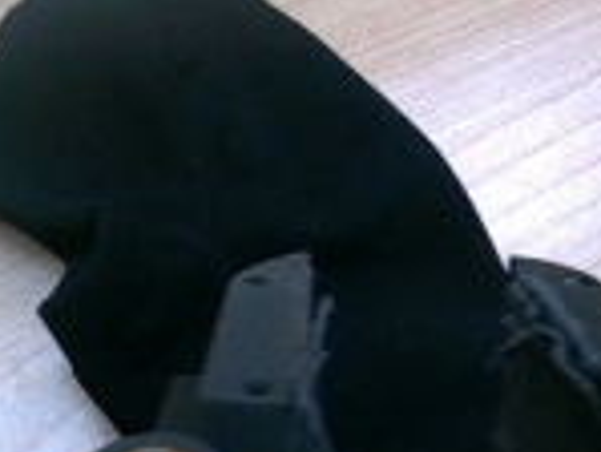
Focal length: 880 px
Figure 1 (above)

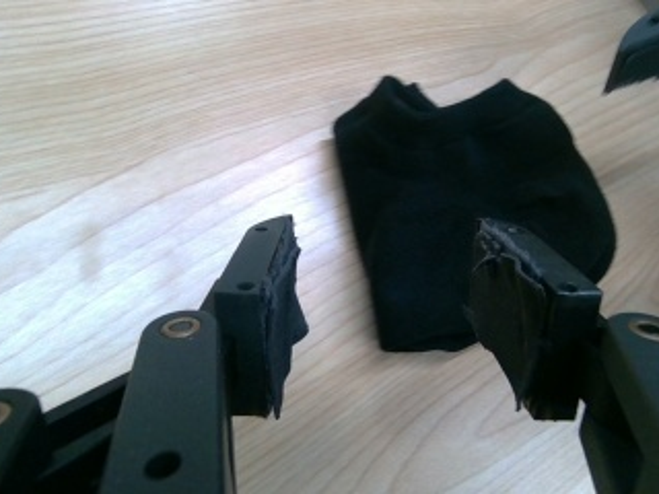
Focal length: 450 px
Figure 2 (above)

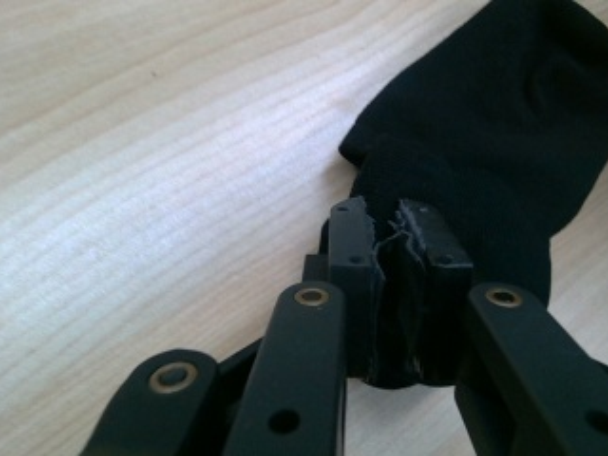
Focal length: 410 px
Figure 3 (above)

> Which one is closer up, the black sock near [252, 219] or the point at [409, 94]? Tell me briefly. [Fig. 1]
The black sock near [252, 219], I think.
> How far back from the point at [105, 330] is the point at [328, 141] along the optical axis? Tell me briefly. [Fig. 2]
The point at [328, 141] sits 4.0 centimetres further back.
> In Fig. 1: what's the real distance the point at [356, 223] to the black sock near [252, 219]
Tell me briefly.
I'd say 2.0 centimetres.
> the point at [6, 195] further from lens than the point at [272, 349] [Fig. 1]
yes
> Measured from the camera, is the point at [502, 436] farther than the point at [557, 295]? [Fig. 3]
no
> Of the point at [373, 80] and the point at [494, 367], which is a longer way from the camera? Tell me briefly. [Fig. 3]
The more distant is the point at [373, 80].
